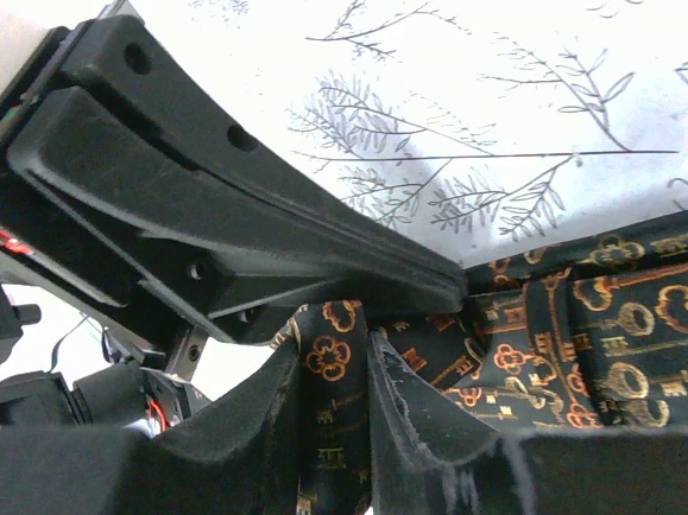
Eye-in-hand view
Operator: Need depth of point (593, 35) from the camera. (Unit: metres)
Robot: Around 0.127 m.
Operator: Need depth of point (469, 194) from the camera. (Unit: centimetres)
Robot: Somewhere near 16.7 cm.
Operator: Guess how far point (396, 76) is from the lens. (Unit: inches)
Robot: It's roughly 6.9 in from the lens.
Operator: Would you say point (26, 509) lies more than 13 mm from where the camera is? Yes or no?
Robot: yes
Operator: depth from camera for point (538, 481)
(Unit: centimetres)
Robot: That's 3.1 cm.
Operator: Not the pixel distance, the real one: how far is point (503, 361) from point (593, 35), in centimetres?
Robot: approx 9.3 cm
